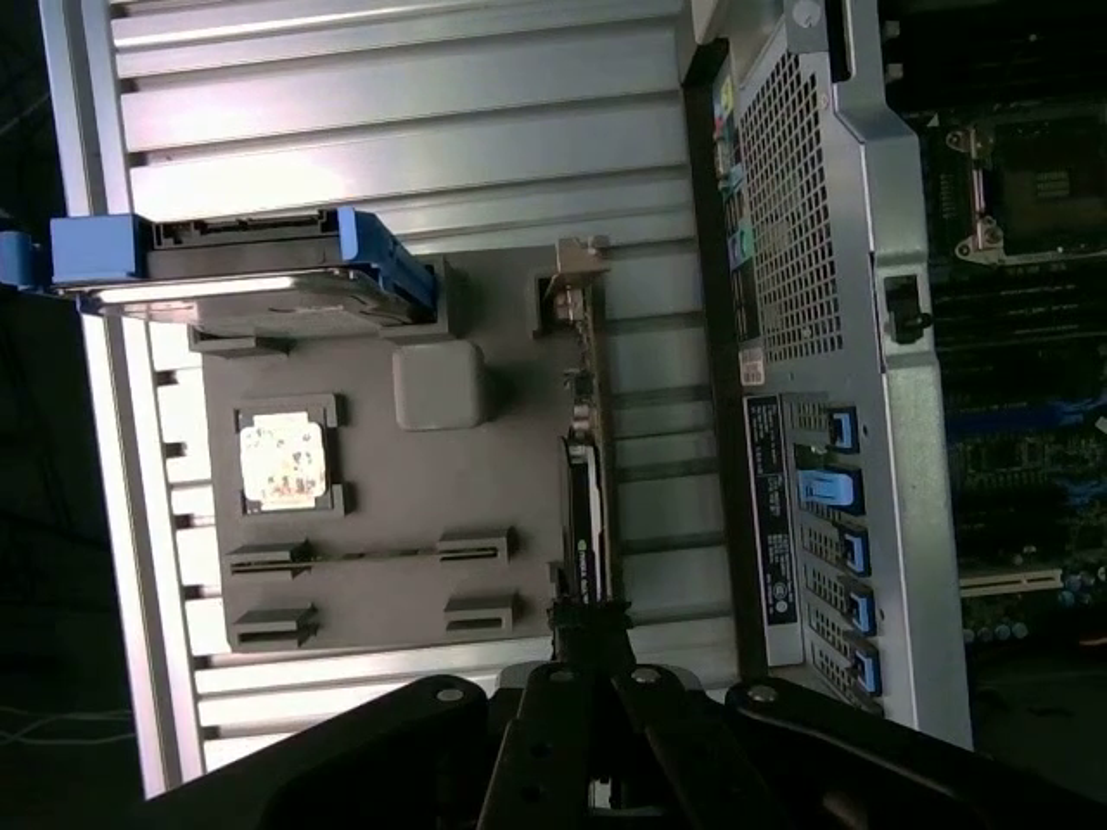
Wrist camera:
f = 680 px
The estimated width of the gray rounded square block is 3 cm.
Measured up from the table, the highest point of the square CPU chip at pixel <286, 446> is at 2 cm.
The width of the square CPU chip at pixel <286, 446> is 5 cm.
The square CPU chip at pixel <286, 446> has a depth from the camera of 35 cm.
